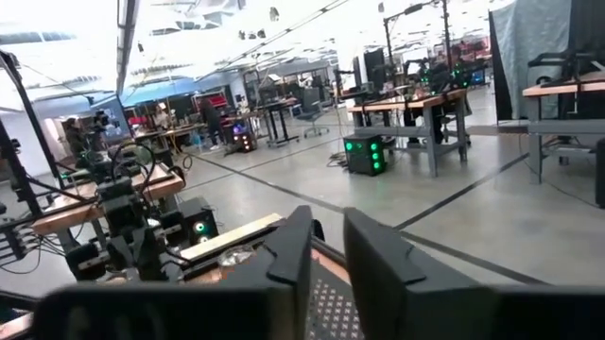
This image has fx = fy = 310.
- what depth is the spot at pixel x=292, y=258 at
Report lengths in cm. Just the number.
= 6.8
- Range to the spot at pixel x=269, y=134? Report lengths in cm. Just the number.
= 652.0
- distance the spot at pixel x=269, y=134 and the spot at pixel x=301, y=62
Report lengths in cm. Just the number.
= 159.9
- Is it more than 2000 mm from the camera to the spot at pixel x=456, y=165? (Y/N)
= Y
